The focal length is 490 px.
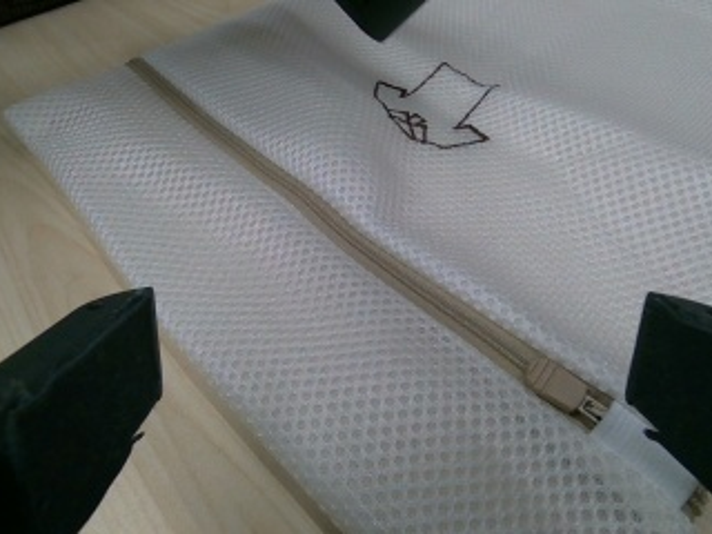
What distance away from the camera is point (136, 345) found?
3.12 inches

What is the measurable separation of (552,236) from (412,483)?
0.350 ft

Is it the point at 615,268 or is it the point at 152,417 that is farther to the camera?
the point at 615,268

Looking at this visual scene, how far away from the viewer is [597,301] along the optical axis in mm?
168

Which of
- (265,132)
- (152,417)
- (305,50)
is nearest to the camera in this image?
(152,417)

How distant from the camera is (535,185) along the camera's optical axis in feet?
0.67

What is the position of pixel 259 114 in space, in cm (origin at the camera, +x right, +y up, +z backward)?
(-4.8, 7.5, -23.8)

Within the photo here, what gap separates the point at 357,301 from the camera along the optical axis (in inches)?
6.70

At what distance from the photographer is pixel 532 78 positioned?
0.803 ft

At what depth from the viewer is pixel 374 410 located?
0.479 feet

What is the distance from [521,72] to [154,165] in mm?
188

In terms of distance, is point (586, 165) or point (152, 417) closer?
point (152, 417)

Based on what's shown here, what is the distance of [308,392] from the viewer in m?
0.15

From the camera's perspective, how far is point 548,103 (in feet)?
0.75

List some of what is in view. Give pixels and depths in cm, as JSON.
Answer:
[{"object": "slider", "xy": [570, 390], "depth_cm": 14.5}]

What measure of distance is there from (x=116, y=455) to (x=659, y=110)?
0.26 meters

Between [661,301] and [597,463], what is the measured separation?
2.82 inches

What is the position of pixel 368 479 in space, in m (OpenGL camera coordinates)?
(0.003, -0.059, -0.134)
